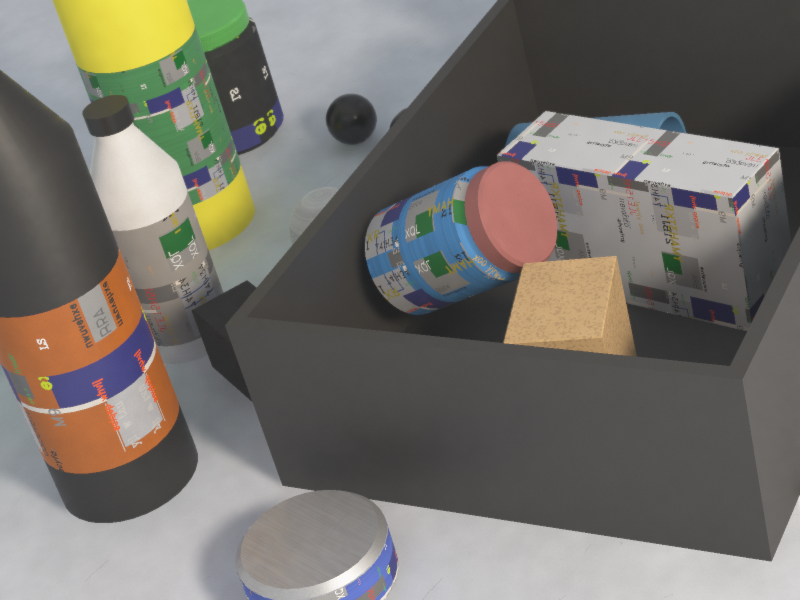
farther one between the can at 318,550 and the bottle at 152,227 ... bottle
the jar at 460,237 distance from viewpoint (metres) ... 1.025
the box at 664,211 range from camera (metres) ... 1.052
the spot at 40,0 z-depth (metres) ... 1.789
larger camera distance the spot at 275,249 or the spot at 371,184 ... spot at 275,249
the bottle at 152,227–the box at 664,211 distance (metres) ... 0.325
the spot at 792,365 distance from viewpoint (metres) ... 0.915
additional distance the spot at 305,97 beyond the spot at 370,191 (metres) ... 0.369
